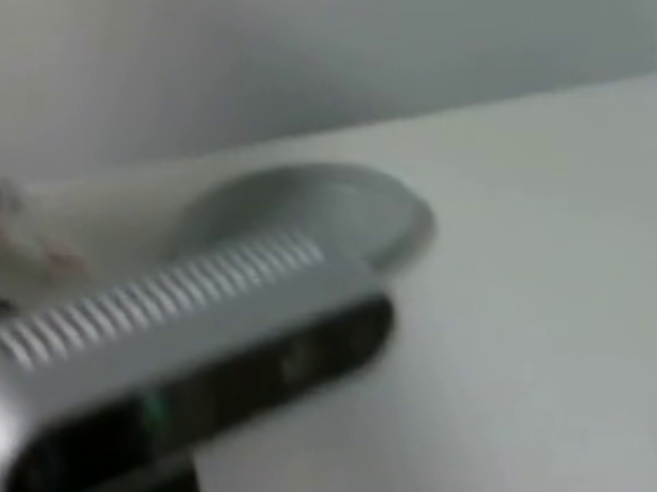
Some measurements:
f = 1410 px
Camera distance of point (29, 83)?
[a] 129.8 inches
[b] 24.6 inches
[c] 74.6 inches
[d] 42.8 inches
d
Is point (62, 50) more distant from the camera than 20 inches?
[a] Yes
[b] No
a
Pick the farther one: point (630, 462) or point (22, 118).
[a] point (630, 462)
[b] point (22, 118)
b
